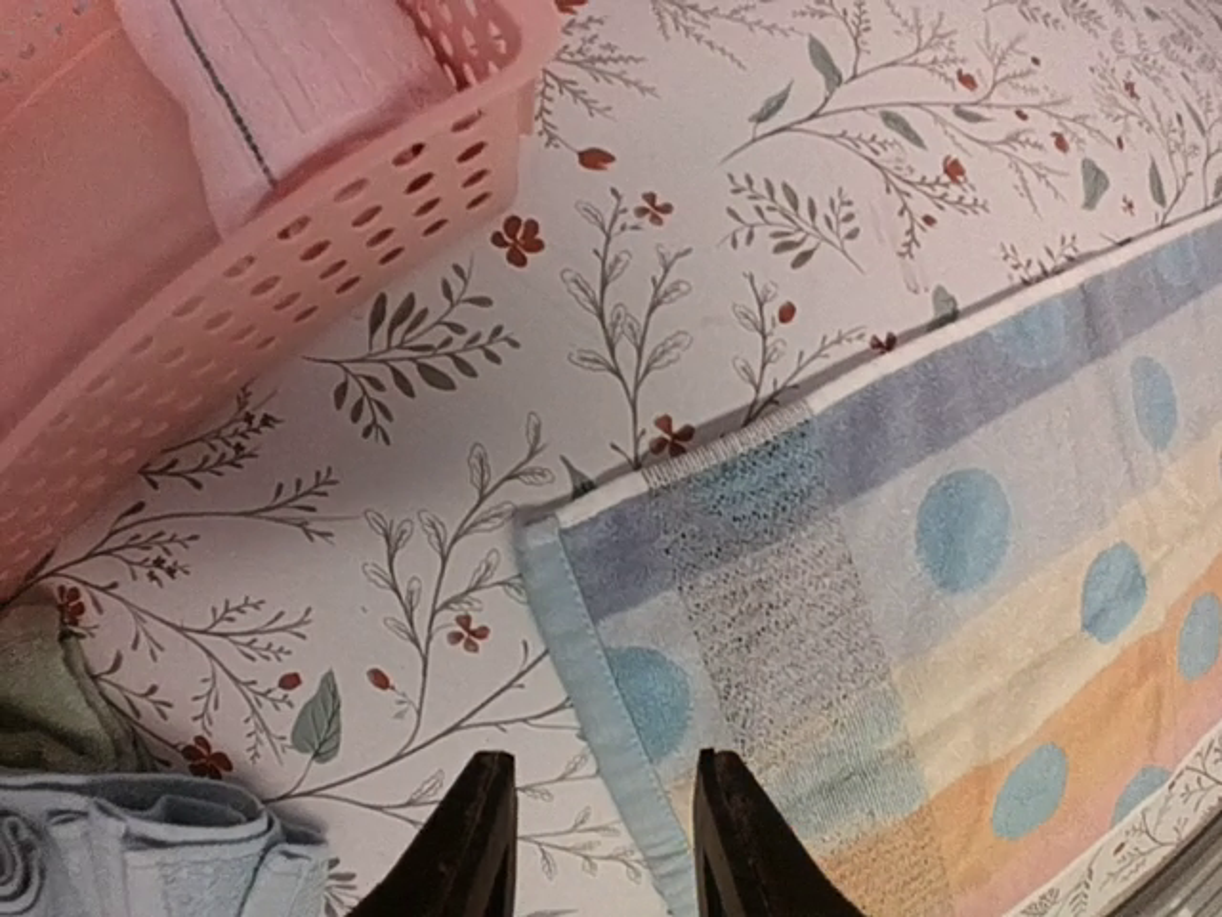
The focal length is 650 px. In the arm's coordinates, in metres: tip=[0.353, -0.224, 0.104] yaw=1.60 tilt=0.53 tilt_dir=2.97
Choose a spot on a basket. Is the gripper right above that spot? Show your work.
Basket: pixel (138, 319)
Spot straight below the gripper: (570, 643)
Error right in the image: about -0.093 m
Error up in the image: about 0.079 m
Image right, in the arm's axes = (cos(yaw), sin(yaw)) = (cos(1.60), sin(1.60)) = (-0.029, 1.000)
Image up, in the arm's axes = (-sin(yaw), cos(yaw)) = (-1.000, -0.029)
Move = error right * image right + error up * image up = -0.093 * (-0.029, 1.000) + 0.079 * (-1.000, -0.029) = (-0.076, -0.095) m
Goal = tip + move = (0.353, -0.224) + (-0.076, -0.095) = (0.277, -0.319) m
Length of the move = sqrt((-0.076)^2 + (-0.095)^2) = 0.122 m
Lined up (within 0.02 m)? 0.122 >= 0.02, so no
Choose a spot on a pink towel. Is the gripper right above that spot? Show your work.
Pink towel: pixel (277, 81)
Spot straight below the gripper: (570, 643)
Error right in the image: about -0.078 m
Error up in the image: about 0.145 m
Image right, in the arm's axes = (cos(yaw), sin(yaw)) = (cos(1.60), sin(1.60)) = (-0.029, 1.000)
Image up, in the arm's axes = (-sin(yaw), cos(yaw)) = (-1.000, -0.029)
Move = error right * image right + error up * image up = -0.078 * (-0.029, 1.000) + 0.145 * (-1.000, -0.029) = (-0.143, -0.082) m
Goal = tip + move = (0.353, -0.224) + (-0.143, -0.082) = (0.210, -0.306) m
Length of the move = sqrt((-0.143)^2 + (-0.082)^2) = 0.165 m
Lined up (within 0.02 m)? 0.165 >= 0.02, so no
